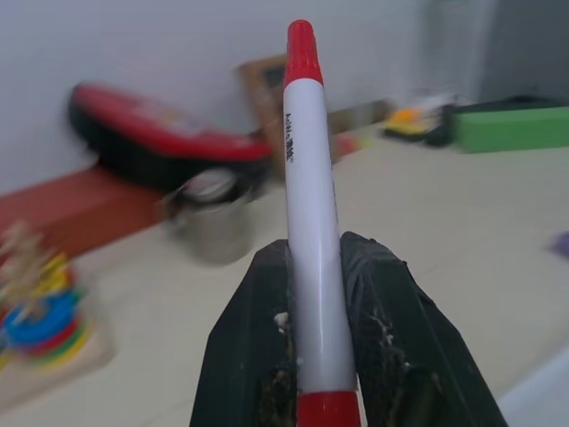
I want to know how far the red marker @ (310, 225) is from pixel (9, 325). I need it in inches.
Answer: About 11.6 inches.
How far away does pixel (225, 350) sit from the point where this was shot (inches)?
Answer: About 2.4 inches.
Which sits further from the lens, pixel (500, 0) or pixel (112, 331)?
Answer: Pixel (500, 0).
From the camera's point of view, which is nearer: pixel (555, 351) or pixel (318, 148)?
Answer: Pixel (318, 148).
